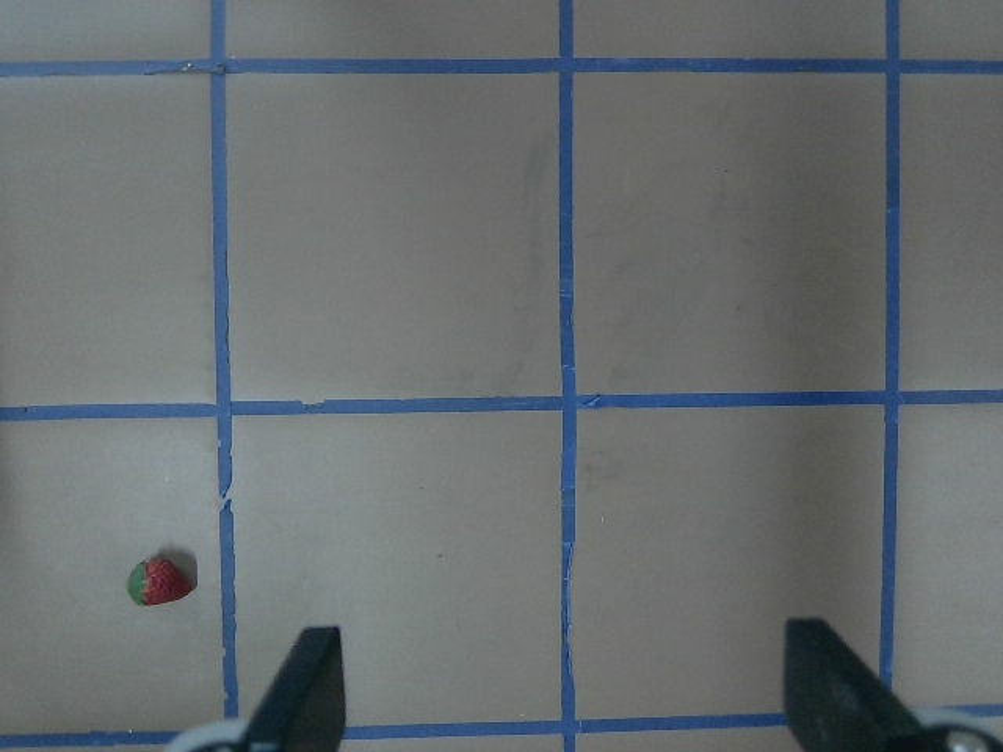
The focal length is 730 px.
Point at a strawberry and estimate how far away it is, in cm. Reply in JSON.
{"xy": [159, 583], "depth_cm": 49.0}
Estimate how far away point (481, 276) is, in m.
0.513
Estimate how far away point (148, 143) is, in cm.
50.1
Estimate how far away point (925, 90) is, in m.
0.518
